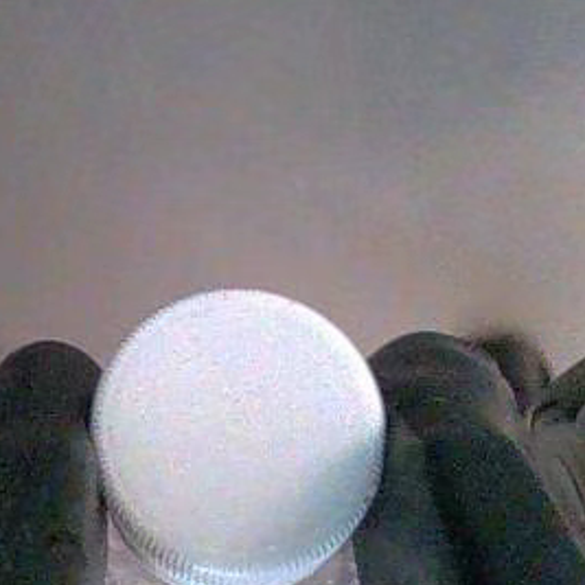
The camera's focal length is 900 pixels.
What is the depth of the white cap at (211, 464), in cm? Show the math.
Actual size ≈ 2.8 cm
Edges: (132, 544), (343, 333)
Apparent size = √((343 − 132)² + (544 − 333)²) = 298 px
Depth = focal length × actual size ÷ apparent size = 900 × 2.8 ÷ 298 = 8.5 cm
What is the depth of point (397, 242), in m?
0.62
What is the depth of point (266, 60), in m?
0.61
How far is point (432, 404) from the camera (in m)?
0.08
